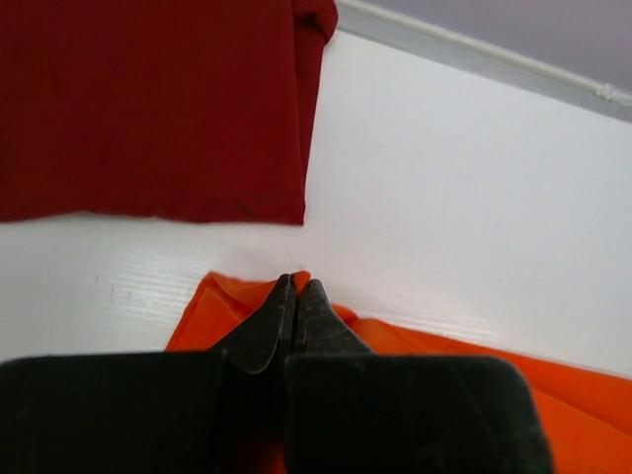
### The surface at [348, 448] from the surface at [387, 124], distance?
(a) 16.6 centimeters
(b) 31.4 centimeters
b

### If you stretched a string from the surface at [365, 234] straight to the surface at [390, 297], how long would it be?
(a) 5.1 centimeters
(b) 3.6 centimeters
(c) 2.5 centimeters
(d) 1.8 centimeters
a

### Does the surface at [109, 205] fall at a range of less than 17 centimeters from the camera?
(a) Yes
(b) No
b

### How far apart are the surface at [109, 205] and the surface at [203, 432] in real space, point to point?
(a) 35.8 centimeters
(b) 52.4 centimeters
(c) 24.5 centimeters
c

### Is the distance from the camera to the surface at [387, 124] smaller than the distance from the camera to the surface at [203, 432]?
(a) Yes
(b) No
b

